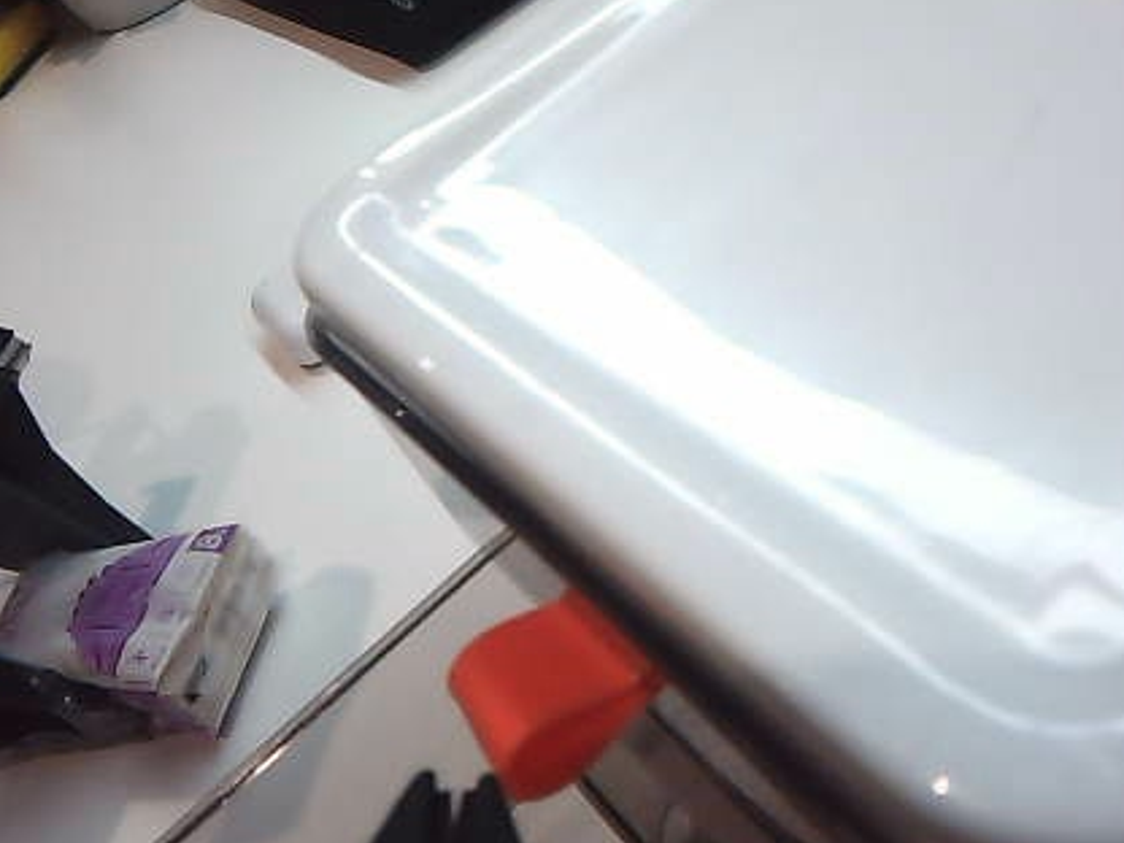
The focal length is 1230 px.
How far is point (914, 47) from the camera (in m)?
0.13
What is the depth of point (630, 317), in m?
0.12
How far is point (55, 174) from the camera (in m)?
0.71
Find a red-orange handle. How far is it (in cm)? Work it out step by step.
Pixel: (547, 690)
Opposite edges: (484, 632), (604, 753)
Apparent size = sqrt((604 - 484)^2 + (753 - 632)^2) = 170 px
Real size: about 1.8 cm
Distance = focal length * real size / apparent size = 1230 * 1.8 / 170 = 13.0 cm
